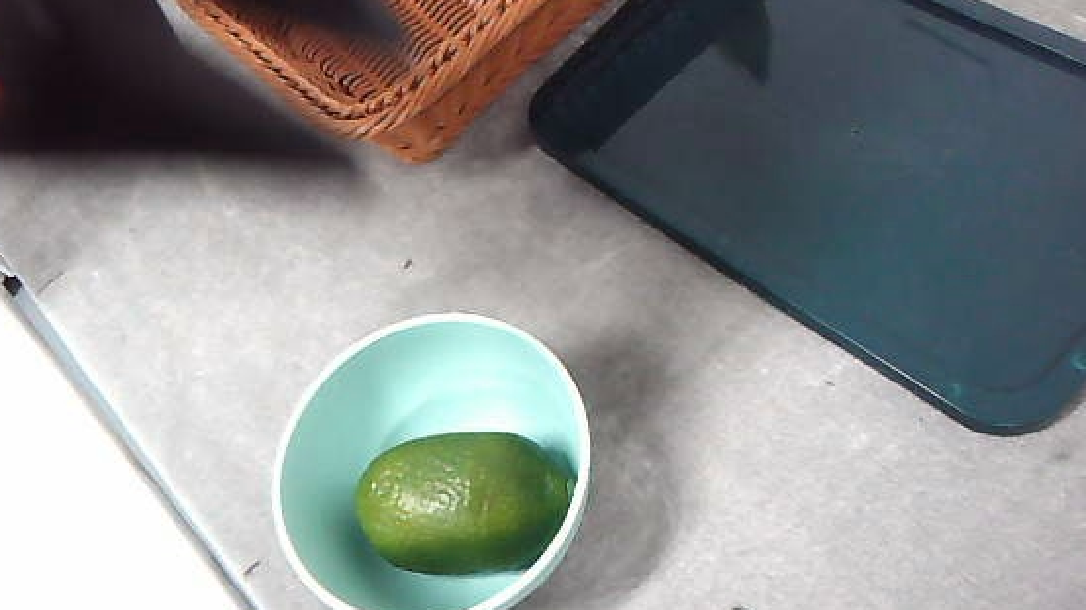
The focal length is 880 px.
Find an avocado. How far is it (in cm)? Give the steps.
Pixel: (465, 505)
Opposite edges: (463, 432), (463, 573)
Apparent size = 573 - 432 = 141 px
True size ~ 5.2 cm
Distance from the camera = focal length * true size / apparent size = 880 * 5.2 / 141 = 32.5 cm
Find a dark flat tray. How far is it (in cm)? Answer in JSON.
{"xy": [867, 179], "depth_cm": 36.8}
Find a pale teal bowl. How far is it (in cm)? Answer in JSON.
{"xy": [340, 454], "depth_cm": 35.2}
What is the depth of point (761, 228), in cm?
37.3
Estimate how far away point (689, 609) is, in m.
0.33
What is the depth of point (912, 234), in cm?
35.3
